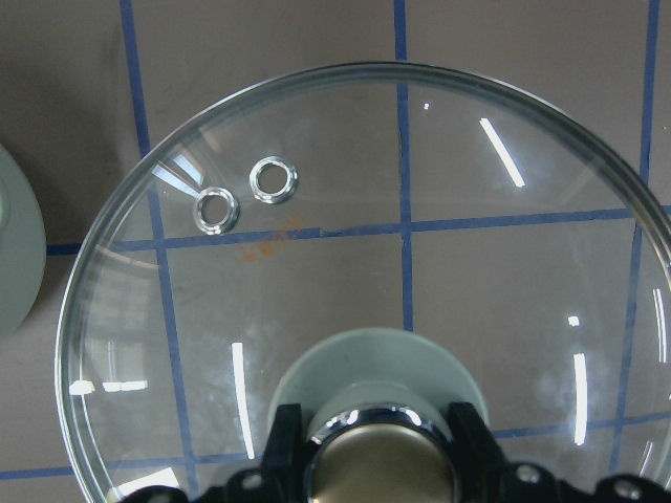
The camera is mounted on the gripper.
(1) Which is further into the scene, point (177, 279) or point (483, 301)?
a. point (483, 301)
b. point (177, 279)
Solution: a
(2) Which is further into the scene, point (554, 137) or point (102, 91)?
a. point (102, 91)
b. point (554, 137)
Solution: a
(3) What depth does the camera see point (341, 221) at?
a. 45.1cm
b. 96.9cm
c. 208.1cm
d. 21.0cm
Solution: a
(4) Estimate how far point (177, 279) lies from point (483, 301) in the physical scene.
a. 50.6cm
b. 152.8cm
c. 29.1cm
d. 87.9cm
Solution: c
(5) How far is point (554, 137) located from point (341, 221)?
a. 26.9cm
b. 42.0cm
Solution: a
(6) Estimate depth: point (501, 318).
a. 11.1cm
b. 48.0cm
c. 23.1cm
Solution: b
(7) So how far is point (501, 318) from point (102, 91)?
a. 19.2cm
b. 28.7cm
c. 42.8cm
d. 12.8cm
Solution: c
